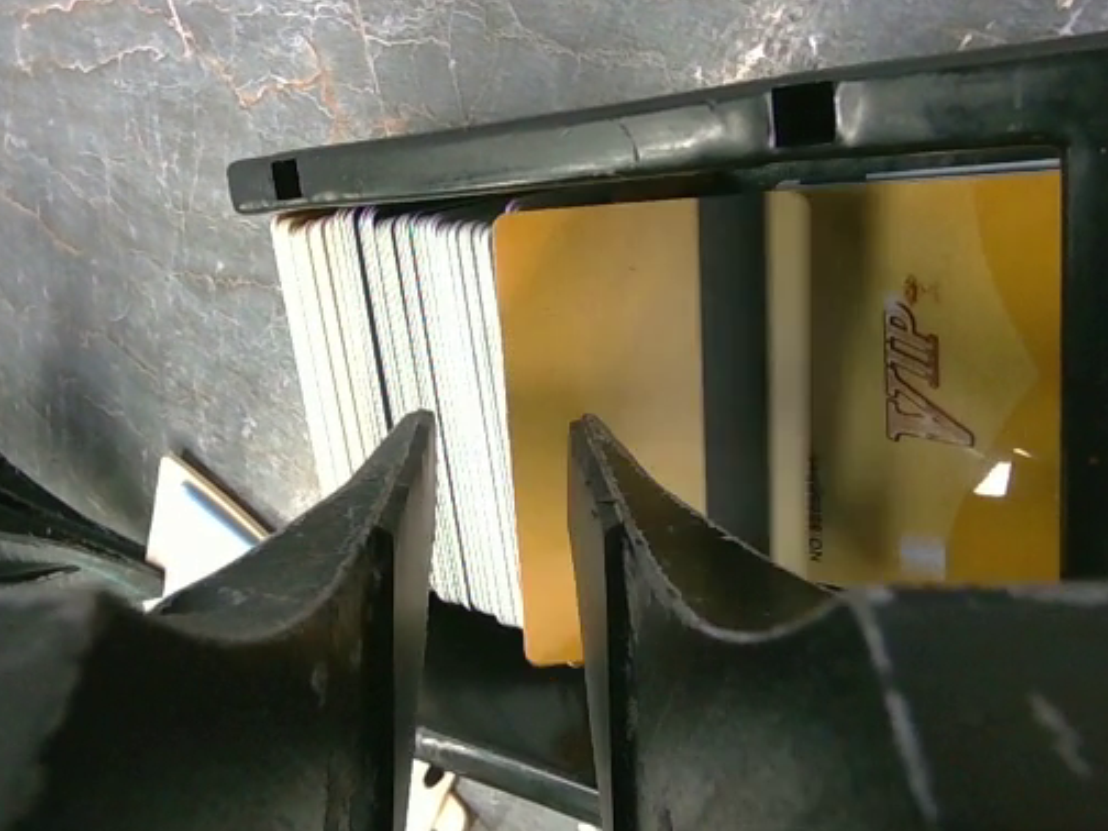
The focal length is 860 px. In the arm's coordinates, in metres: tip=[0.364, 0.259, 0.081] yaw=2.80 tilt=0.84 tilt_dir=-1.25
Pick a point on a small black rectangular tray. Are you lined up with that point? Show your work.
Small black rectangular tray: pixel (693, 139)
Spot straight below the gripper: (526, 415)
Offset right in the picture ≈ 0.039 m
Offset up in the picture ≈ 0.050 m
Picture right, in the arm's axes = (cos(yaw), sin(yaw)) = (cos(2.80), sin(2.80)) = (-0.942, 0.335)
Picture up, in the arm's axes = (-sin(yaw), cos(yaw)) = (-0.335, -0.942)
Move = offset right * picture right + offset up * picture up = 0.039 * (-0.942, 0.335) + 0.050 * (-0.335, -0.942) = (-0.053, -0.034) m
Goal = tip + move = (0.364, 0.259) + (-0.053, -0.034) = (0.311, 0.225) m
Distance to move = sqrt((-0.053)^2 + (-0.034)^2) = 0.063 m
Lined up (within 0.02 m)? 0.063 >= 0.02, so no
